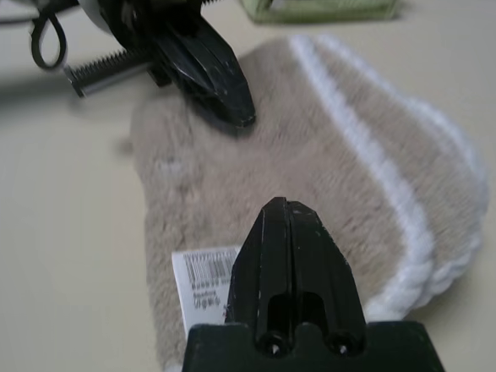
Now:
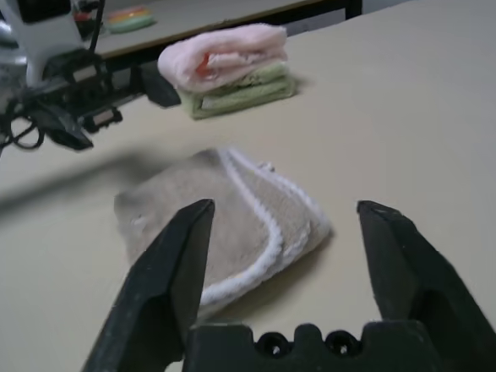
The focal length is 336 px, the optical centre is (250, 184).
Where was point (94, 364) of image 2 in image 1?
on the gripper
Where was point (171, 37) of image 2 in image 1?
out of view
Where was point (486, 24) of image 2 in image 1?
out of view
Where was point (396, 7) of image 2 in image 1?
out of view
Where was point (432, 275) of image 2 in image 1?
on the gripper
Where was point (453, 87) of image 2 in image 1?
out of view
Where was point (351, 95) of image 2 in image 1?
[477, 35]
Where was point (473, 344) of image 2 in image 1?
on the gripper
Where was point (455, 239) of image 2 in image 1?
out of view
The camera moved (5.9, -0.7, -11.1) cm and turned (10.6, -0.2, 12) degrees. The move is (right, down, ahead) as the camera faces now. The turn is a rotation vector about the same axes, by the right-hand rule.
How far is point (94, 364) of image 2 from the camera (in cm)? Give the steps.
Match in image 1: it moves with the camera, so can't triangulate
Depth by eye ≈ 6.1 cm
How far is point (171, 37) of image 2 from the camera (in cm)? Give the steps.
Match in image 1: out of view, so can't triangulate
Depth by eye ≈ 101.5 cm
